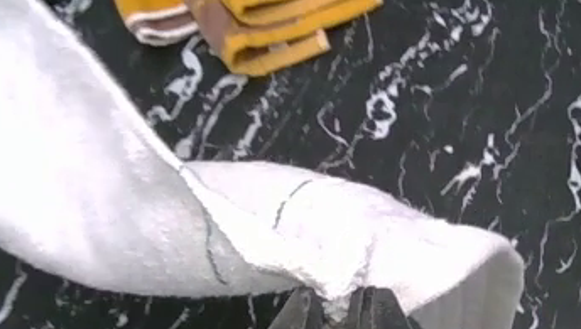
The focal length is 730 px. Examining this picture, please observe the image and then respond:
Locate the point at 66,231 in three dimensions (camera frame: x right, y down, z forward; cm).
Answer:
(-5.7, 1.8, 19.7)

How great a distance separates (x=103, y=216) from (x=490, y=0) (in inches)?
19.73

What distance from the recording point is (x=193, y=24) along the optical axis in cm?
64.8

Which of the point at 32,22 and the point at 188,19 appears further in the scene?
the point at 188,19

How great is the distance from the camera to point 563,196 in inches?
20.40

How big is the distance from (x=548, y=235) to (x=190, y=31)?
1.130ft

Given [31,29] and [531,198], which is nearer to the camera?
[31,29]

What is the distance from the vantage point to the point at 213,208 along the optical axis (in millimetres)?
175

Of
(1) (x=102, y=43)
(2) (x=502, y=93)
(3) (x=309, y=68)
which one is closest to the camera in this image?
(2) (x=502, y=93)

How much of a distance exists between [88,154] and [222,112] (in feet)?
1.40

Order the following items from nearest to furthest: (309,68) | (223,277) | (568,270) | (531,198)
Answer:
(223,277)
(568,270)
(531,198)
(309,68)

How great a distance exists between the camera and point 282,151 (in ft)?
1.92

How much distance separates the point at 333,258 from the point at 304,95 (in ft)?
1.49

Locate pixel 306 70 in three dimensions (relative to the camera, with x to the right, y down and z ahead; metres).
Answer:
(0.015, -0.078, 0.617)

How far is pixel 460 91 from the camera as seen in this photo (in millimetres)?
579

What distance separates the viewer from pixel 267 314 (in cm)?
52.0

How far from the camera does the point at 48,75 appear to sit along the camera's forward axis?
187mm

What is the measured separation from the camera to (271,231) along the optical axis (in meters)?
0.17

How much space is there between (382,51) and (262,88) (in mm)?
104

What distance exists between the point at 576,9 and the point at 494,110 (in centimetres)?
12.2

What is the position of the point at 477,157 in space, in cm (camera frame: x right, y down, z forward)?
(14.3, -0.5, 54.7)

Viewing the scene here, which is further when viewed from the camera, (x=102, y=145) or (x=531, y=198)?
(x=531, y=198)

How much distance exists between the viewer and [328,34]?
63.0 centimetres
